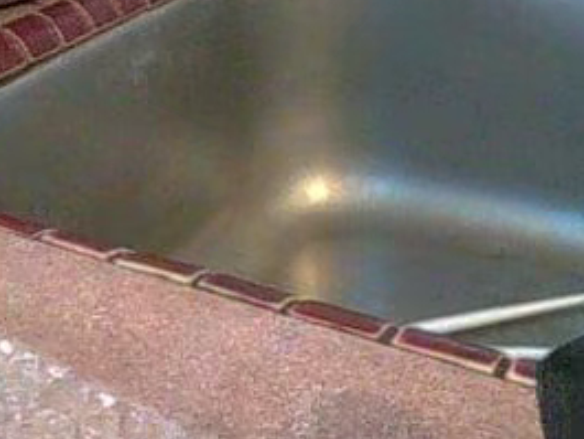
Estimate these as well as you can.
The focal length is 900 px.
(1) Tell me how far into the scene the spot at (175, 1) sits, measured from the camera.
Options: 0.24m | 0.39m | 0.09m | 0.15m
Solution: 0.39m
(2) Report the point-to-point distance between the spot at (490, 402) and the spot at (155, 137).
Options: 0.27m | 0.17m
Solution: 0.27m
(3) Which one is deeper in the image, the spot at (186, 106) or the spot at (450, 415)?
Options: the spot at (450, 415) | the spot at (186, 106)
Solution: the spot at (186, 106)
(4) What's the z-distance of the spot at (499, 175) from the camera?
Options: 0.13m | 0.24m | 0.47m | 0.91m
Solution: 0.47m
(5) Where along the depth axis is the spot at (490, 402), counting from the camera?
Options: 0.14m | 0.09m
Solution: 0.14m
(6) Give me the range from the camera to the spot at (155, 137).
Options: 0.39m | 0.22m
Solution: 0.39m
